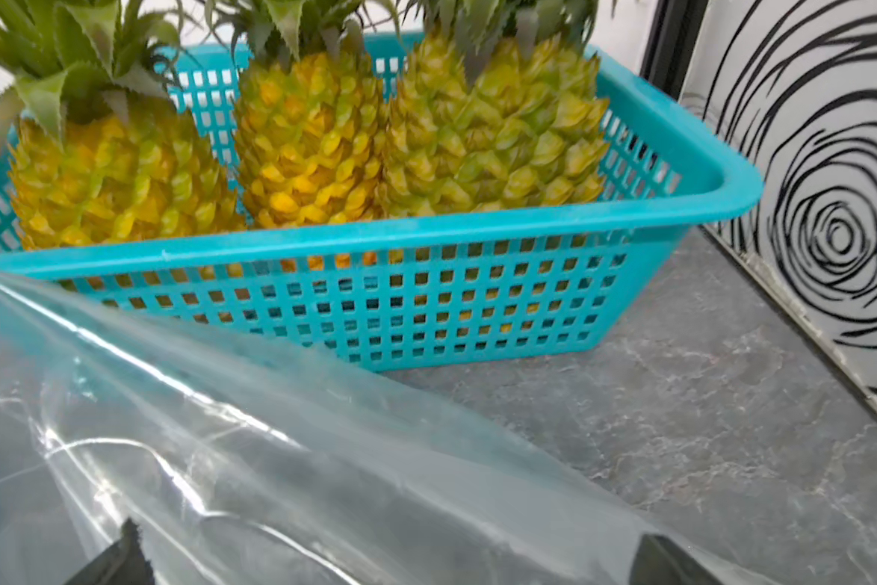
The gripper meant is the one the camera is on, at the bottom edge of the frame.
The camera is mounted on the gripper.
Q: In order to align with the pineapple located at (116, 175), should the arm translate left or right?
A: Left, judging by the image.
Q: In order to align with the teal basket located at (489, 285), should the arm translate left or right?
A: Right, judging by the image.
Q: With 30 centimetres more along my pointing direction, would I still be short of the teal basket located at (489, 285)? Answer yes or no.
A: no
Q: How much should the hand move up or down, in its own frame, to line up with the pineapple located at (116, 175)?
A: You'd move 0.031 metres up.
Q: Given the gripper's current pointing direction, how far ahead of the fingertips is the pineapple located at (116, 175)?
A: Approx. 0.133 metres.
